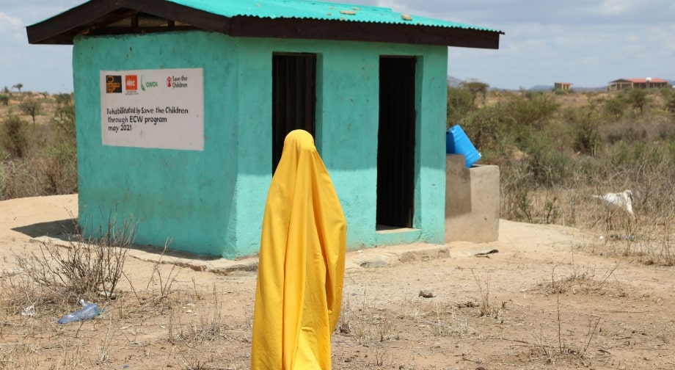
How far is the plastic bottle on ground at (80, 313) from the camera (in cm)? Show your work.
Edges: (57, 320), (100, 312)
Actual size ~ 34.9 cm
Size in the image = sqrt((100 - 57)**2 + (320 - 312)**2) = 44 px
Focal length ~ 850 px
Distance from the camera = focal length * actual size / size in the image = 850 * 34.9 / 44 = 674.2 cm
